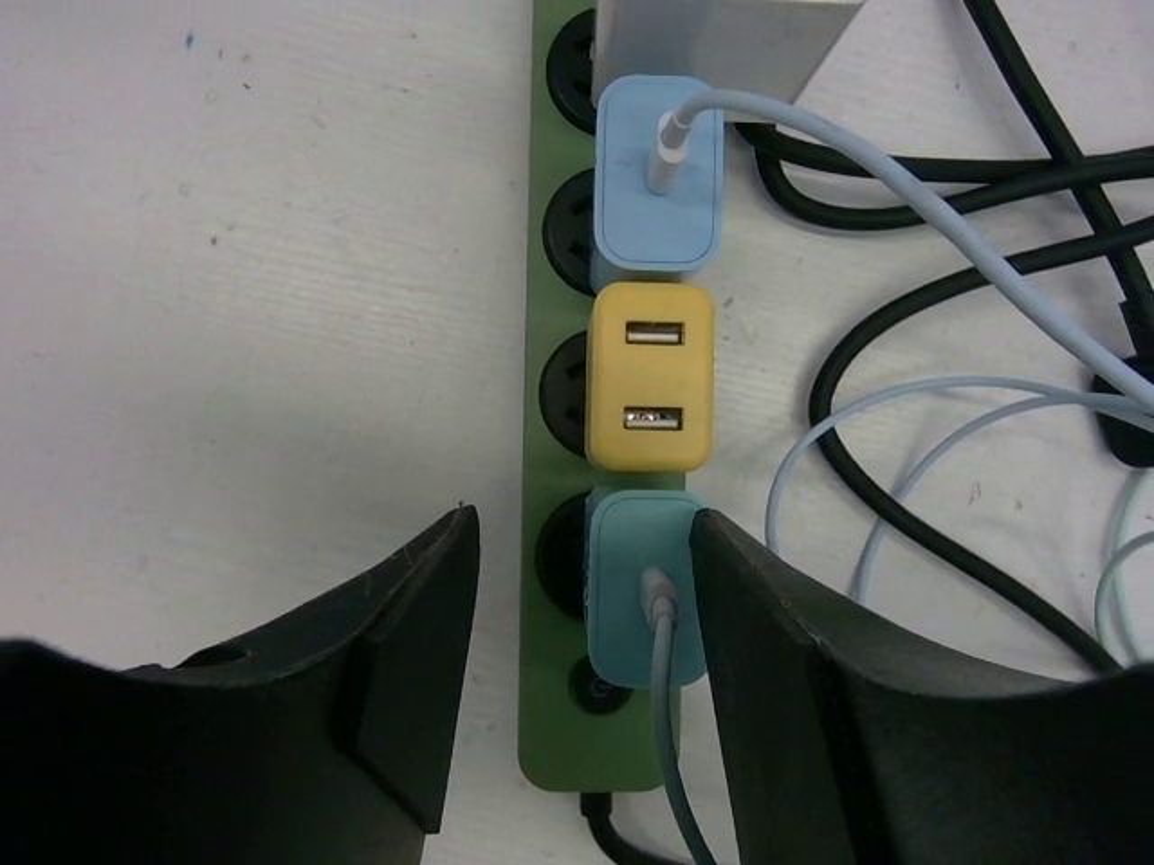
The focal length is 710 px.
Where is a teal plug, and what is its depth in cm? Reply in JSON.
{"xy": [648, 584], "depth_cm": 14.0}
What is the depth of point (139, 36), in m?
0.219
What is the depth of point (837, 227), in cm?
22.0
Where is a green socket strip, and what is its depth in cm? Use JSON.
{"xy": [563, 453], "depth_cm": 19.1}
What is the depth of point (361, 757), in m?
0.076
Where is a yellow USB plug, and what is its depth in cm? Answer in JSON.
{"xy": [650, 377], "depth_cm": 14.5}
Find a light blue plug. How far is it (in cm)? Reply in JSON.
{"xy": [662, 172], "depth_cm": 13.8}
